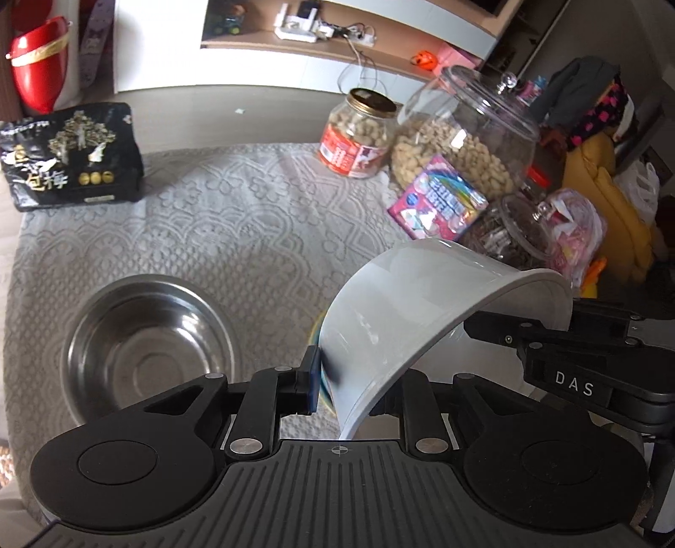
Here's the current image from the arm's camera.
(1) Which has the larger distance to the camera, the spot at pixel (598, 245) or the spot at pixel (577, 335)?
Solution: The spot at pixel (598, 245)
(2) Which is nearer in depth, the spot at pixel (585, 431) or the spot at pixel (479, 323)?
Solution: The spot at pixel (585, 431)
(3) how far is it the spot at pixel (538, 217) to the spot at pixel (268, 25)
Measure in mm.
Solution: 1846 mm
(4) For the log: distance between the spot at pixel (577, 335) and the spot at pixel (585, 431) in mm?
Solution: 91 mm
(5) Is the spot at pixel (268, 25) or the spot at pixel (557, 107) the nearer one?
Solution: The spot at pixel (557, 107)
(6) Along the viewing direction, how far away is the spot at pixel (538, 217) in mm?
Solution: 420 mm
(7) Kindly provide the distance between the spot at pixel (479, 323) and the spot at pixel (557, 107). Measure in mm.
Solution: 1564 mm
